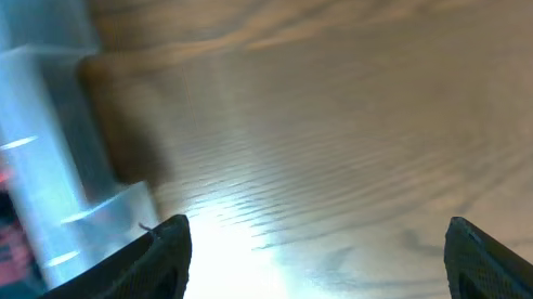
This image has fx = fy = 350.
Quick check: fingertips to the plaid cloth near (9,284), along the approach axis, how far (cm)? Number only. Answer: 5.2
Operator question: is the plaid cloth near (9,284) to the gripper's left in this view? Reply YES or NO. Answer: YES
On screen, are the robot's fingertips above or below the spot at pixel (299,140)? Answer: below
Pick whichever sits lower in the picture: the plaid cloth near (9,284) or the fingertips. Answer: the plaid cloth near (9,284)
